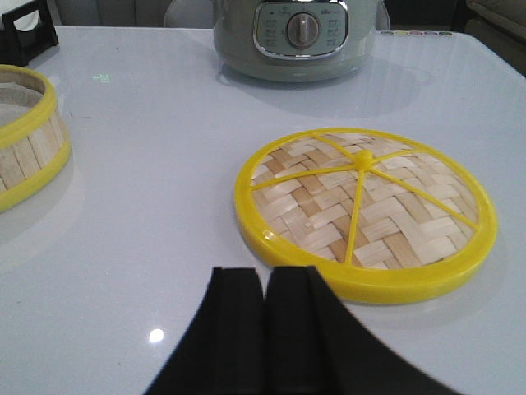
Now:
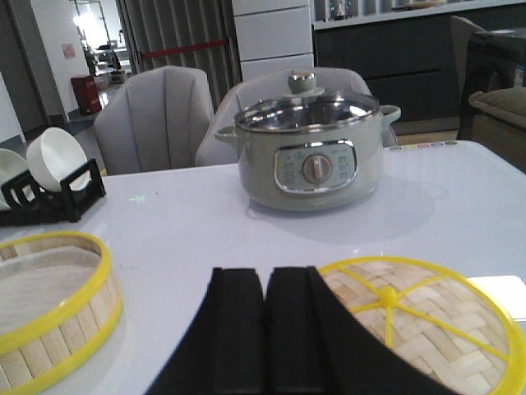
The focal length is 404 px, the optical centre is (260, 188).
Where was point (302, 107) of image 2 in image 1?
out of view
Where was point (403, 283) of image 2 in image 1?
[380, 151]
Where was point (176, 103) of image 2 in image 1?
out of view
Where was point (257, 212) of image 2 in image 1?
[230, 79]
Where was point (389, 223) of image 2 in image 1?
[370, 102]
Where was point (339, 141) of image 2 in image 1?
[332, 1]
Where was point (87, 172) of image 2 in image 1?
[36, 13]
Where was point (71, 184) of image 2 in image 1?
[16, 23]
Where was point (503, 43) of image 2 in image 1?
out of view
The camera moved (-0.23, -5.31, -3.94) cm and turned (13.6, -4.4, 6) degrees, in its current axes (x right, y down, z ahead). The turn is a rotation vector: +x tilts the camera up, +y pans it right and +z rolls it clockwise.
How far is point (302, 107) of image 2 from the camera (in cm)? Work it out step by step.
Same point in image 1: out of view, so can't triangulate
Depth ~ 64.7 cm
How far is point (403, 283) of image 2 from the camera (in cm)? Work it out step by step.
Same point in image 1: (380, 151)
Lens distortion: small
Corrected for the turn = (380, 151) rotated by (-13.6, 4.4, -6) degrees = (415, 233)
Shift in y = 233 - 283 = -50 px
Pixels from centre = 233 - 188 = 45 px
Depth = (focal length * move down - pixels from centre * move ahead) / shift = (404 * (-5.31) - 45 * (-3.94)) / (-50) = (-2145.24 - (-177.3)) / (-50) = -1967.94 / (-50) = 39.4 cm
